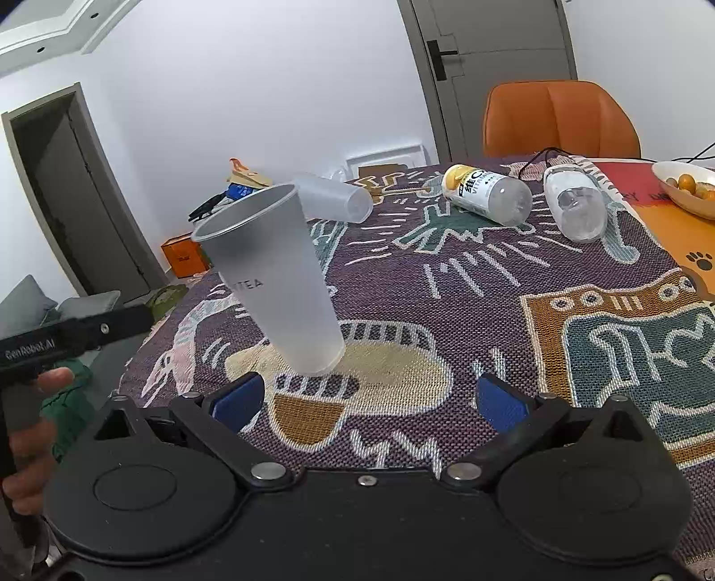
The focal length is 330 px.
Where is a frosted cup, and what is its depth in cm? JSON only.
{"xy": [259, 245], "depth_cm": 19.9}
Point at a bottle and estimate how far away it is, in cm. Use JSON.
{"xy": [500, 198], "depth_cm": 36.2}
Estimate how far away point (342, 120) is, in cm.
170.8
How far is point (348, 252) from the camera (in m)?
0.44
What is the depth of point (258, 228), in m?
0.19
